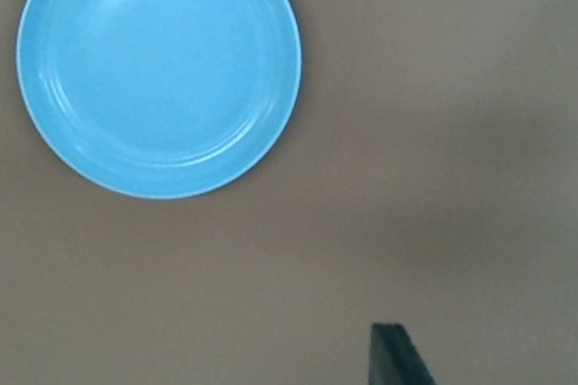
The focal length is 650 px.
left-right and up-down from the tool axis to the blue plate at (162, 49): Left by 3.4 centimetres, then up by 6.1 centimetres
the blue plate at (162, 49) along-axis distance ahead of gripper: 31.7 centimetres
